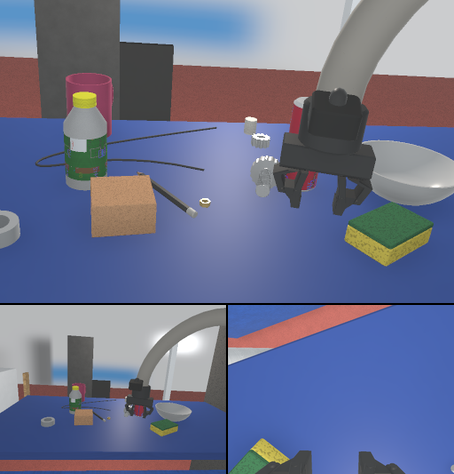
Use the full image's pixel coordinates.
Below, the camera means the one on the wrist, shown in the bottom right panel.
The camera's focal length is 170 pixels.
3D dist the sponge seen at [251, 465] to the spot at [398, 314]: 22.7 centimetres.
the spot at [346, 381]–the spot at [370, 421] distance: 5.8 centimetres.
the spot at [271, 344] compared to the spot at [246, 426], nearer: The spot at [246, 426].
the spot at [370, 421] depth (from camera): 21.0 centimetres.
the spot at [371, 404] distance from the spot at [321, 305]: 97.8 centimetres.
